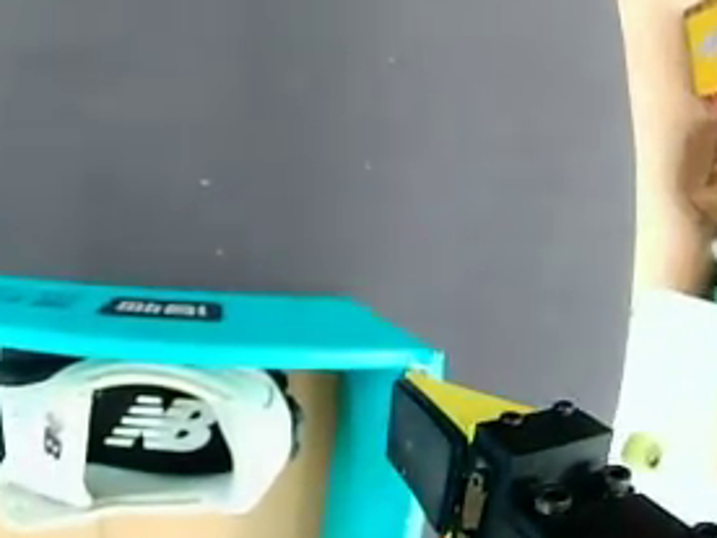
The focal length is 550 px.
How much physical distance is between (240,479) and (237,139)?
0.639 ft

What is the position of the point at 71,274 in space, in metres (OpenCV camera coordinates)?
(-0.170, 0.007, 0.298)

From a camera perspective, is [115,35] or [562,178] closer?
[115,35]

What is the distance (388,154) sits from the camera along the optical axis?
0.34 metres

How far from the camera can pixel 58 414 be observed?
0.687ft

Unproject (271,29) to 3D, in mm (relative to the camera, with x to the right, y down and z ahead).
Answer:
(-50, -148, 315)

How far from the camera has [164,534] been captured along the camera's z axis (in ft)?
1.06

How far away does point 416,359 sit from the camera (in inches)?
8.02

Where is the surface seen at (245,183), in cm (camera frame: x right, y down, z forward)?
(-6.7, -5.1, 32.0)

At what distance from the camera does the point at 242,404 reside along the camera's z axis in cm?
23.3

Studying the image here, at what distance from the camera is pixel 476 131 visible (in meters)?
0.35

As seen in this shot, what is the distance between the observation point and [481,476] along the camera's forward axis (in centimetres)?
8.8

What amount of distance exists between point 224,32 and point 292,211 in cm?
11.9

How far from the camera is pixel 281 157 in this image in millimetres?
324

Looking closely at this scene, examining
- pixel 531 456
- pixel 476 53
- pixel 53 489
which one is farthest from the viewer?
pixel 476 53

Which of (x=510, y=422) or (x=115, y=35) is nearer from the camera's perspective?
(x=510, y=422)

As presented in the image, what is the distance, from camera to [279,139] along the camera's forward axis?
32.2 centimetres

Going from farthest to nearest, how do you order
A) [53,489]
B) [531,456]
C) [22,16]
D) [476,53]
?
[476,53] → [22,16] → [53,489] → [531,456]

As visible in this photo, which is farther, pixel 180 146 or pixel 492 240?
pixel 492 240

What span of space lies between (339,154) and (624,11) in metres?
1.33

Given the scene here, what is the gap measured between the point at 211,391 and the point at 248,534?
0.552ft

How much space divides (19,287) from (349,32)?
25.7cm

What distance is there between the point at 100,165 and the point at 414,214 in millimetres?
197
